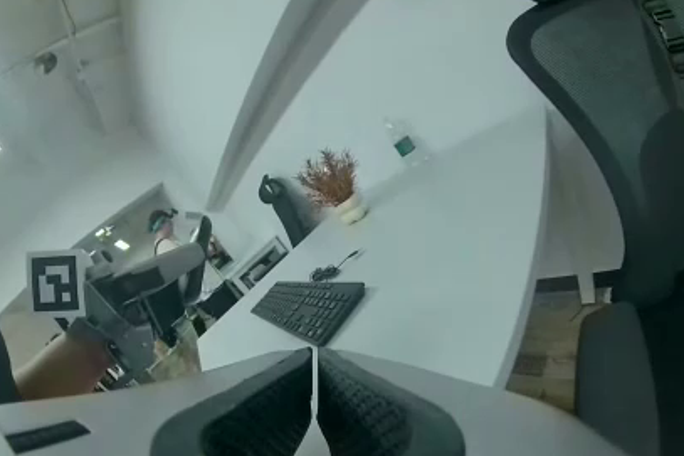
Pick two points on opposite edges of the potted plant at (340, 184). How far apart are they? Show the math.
Real span ≈ 17.4 cm
Opposite edges: (314, 202), (356, 174)
Span in the image = √((356 − 314)² + (202 − 174)²) = 50 px
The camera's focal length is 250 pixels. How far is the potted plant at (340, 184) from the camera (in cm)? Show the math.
Depth = focal length × real span / span in the image = 250 × 17.4 / 50 = 87.0 cm
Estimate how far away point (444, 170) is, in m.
0.653
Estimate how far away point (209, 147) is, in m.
1.787
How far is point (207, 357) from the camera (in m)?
0.662
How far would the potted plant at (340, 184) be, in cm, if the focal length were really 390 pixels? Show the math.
Depth = focal length × real span / span in the image = 390 × 17.4 / 50 = 135.7 cm
